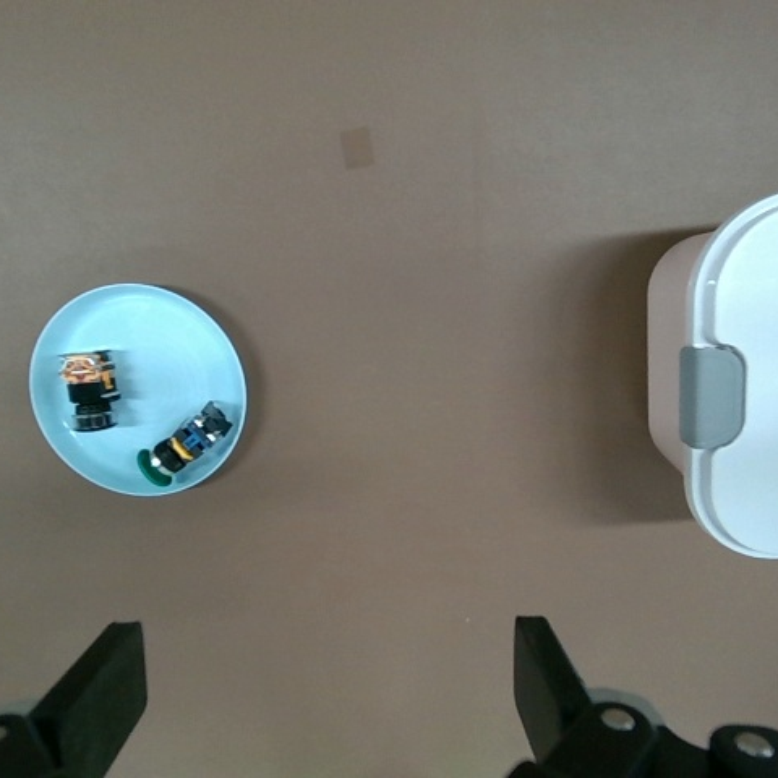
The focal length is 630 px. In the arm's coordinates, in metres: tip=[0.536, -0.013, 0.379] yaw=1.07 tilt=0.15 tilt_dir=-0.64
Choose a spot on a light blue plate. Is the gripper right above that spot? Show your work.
Light blue plate: pixel (175, 357)
Where the gripper would land: (369, 364)
Offset right in the image ≈ -0.167 m
Offset up in the image ≈ 0.009 m
Image right, in the arm's axes = (cos(yaw), sin(yaw)) = (cos(1.07), sin(1.07)) = (0.480, 0.877)
Image up, in the arm's axes = (-sin(yaw), cos(yaw)) = (-0.877, 0.480)
Move = offset right · image right + offset up · image up = -0.167 · (0.480, 0.877) + 0.009 · (-0.877, 0.480) = (-0.088, -0.142) m
Target = tip + move = (0.536, -0.013) + (-0.088, -0.142) = (0.448, -0.155) m
Distance to move = √((-0.088)² + (-0.142)²) = 0.167 m
Lined up (within 0.02 m)? 0.167 ≥ 0.02, so no
